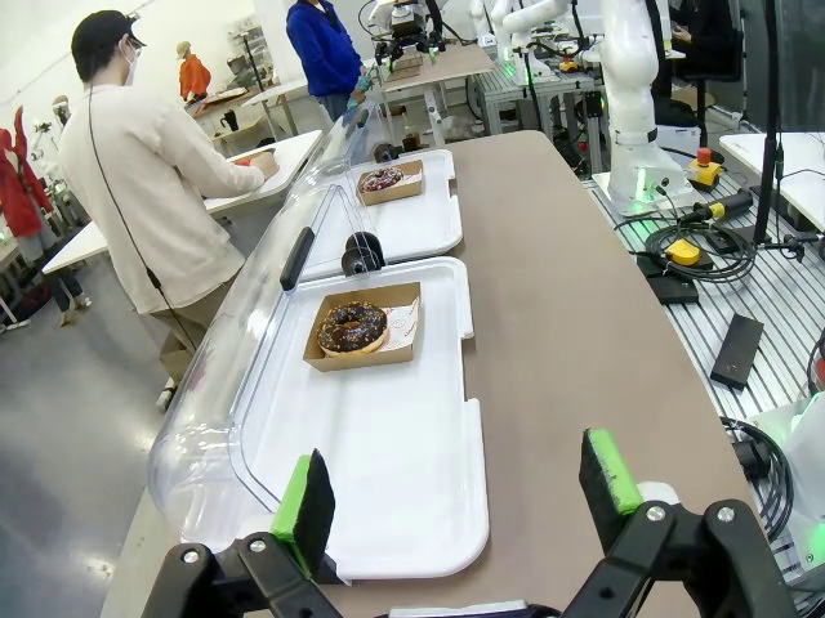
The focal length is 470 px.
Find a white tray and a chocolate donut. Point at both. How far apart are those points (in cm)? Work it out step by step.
White tray: at (393, 430), depth ≈ 48.3 cm
Chocolate donut: at (353, 328), depth ≈ 58.7 cm
Difference across the image ≈ 11.8 cm
Depth difference = 58.7 − 48.3 = 10.4 cm
Straight-line distance = √(difference across the image² + depth difference²) = √(11.8² + 10.4²) = 15.7 cm
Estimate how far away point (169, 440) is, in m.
0.309
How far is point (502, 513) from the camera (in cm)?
38.6
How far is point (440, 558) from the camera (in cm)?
34.5
